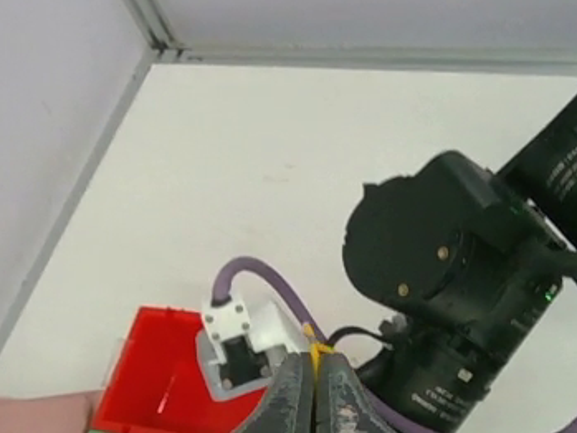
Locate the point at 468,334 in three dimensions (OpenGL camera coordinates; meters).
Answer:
(0.084, -0.055, -0.327)

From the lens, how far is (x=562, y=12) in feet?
2.646

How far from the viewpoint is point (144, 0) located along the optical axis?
3.243ft

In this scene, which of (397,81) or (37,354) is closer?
(37,354)

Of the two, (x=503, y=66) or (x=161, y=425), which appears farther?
(x=503, y=66)

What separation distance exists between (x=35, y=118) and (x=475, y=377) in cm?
66.2

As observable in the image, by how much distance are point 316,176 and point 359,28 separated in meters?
0.239

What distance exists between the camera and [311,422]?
103mm

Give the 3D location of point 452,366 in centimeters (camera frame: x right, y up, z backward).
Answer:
(8.0, -7.3, -34.1)

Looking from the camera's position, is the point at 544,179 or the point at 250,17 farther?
the point at 250,17

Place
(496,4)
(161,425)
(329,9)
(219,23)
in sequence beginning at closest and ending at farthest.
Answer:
(161,425) → (496,4) → (329,9) → (219,23)

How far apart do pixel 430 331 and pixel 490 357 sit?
1.30 inches

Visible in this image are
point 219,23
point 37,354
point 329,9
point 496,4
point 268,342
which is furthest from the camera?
point 219,23

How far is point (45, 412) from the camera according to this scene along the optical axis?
68.4cm

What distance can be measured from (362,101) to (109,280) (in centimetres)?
35.0

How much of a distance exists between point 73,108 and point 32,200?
0.131 m

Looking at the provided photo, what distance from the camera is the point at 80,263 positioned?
819mm

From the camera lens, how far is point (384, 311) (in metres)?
0.672

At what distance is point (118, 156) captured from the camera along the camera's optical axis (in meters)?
0.903

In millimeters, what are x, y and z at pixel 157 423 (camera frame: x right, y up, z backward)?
(-123, -197, -670)

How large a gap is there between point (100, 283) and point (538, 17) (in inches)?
22.78

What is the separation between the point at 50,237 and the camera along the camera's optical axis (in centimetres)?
86.4

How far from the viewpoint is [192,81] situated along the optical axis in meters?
0.940
